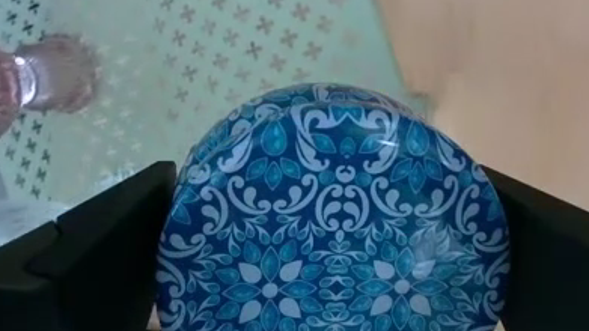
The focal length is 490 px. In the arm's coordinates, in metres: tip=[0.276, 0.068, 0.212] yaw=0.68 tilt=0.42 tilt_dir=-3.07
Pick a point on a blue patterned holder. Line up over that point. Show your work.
Blue patterned holder: pixel (336, 185)
Where the gripper would land: (317, 184)
Error right in the picture ≈ 0.010 m
Error up in the picture ≈ 0.007 m
Picture right, in the arm's axes = (cos(yaw), sin(yaw)) = (cos(0.68), sin(0.68)) = (0.778, 0.629)
Picture up, in the arm's axes = (-sin(yaw), cos(yaw)) = (-0.629, 0.778)
Move = error right × picture right + error up × picture up = 0.010 × (0.778, 0.629) + 0.007 × (-0.629, 0.778) = (0.003, 0.012) m
Goal = tip + move = (0.276, 0.068) + (0.003, 0.012) = (0.279, 0.080) m
Length of the move = √(0.003² + 0.012²) = 0.012 m
Lined up before the move (within 0.02 m)? 0.012 < 0.02, so yes
